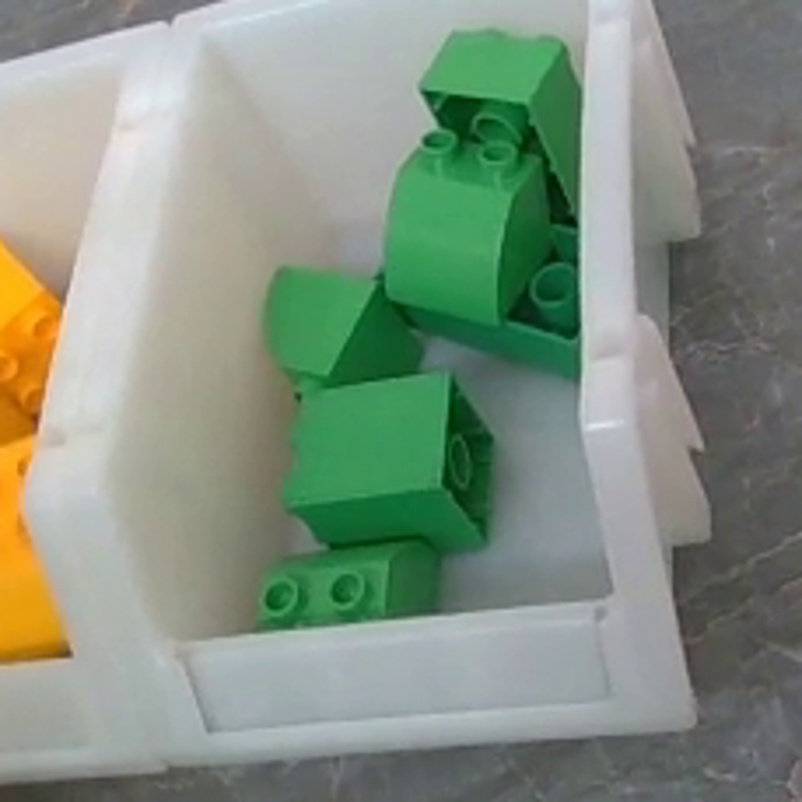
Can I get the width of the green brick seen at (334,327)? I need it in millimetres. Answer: 33 mm
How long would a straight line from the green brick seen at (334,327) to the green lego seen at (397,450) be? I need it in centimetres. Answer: 4.5 cm
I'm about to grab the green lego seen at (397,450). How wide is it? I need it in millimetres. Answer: 47 mm
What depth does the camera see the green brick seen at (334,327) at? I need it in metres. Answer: 0.338 m
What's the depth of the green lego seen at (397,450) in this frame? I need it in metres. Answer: 0.312 m
